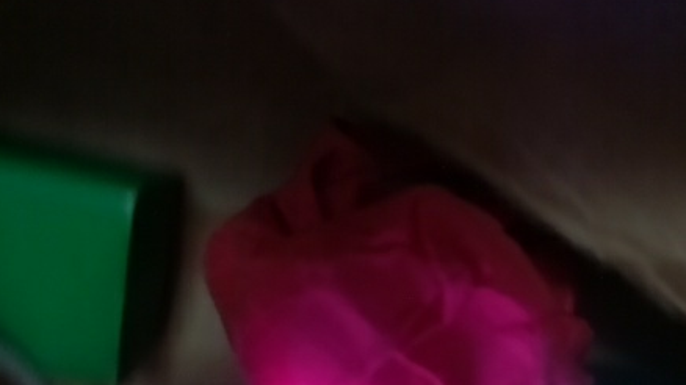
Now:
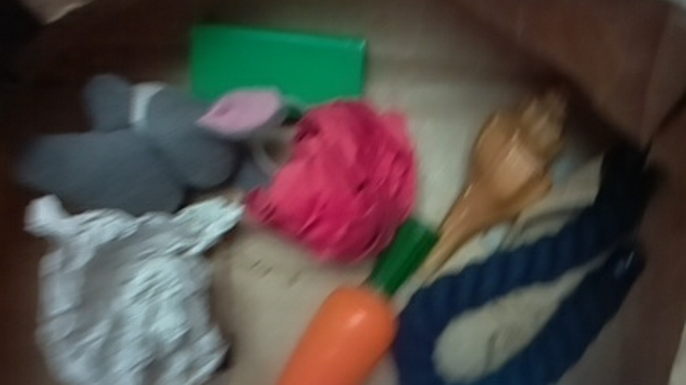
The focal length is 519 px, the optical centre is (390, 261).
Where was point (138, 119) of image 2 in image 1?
out of view
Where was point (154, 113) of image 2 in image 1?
out of view
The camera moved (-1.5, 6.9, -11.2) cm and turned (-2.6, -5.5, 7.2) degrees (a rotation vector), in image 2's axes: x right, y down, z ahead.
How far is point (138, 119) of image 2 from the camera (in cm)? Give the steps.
Same point in image 1: out of view, so can't triangulate
Depth ≈ 15.2 cm
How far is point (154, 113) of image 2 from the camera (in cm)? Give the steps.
Same point in image 1: out of view, so can't triangulate
Depth ≈ 15.3 cm
